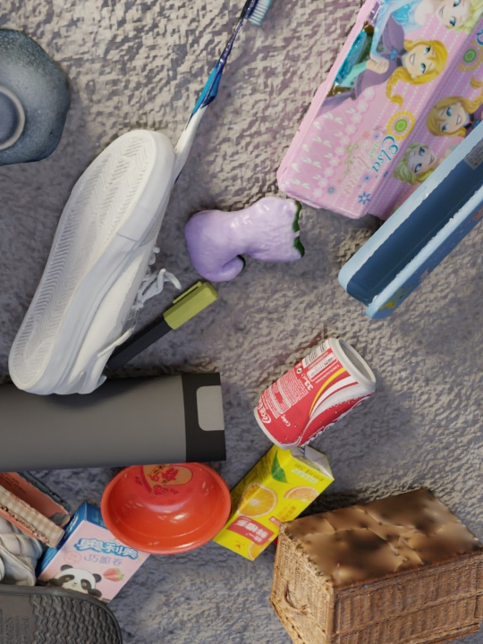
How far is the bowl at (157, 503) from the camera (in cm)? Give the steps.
Edge pixels: (99, 508), (230, 508)
Actual span across the line of sight: about 13.3 cm
Span in the image = 230 - 99 = 131 px
Focal length: about 820 px
Depth = focal length * actual span / span in the image = 820 * 13.3 / 131 = 83.3 cm
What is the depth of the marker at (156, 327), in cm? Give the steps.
Edge pixels: (105, 366), (213, 285)
Actual span across the line of sight: about 12.2 cm
Span in the image = sqrt((213 - 105)^2 + (366 - 285)^2) = 135 px
Depth = focal length * actual span / span in the image = 820 * 12.2 / 135 = 74.1 cm
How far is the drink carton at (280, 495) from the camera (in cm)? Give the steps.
Edge pixels: (220, 545), (315, 450)
Actual span across the line of sight: about 13.9 cm
Span in the image = sqrt((315 - 220)^2 + (545 - 450)^2) = 134 px
Depth = focal length * actual span / span in the image = 820 * 13.9 / 134 = 85.1 cm
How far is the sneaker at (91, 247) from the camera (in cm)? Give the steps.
Edge pixels: (149, 130), (49, 394)
Actual span across the line of sight: about 23.6 cm
Span in the image = sqrt((149 - 49)^2 + (394 - 130)^2) = 282 px
Depth = focal length * actual span / span in the image = 820 * 23.6 / 282 = 68.6 cm
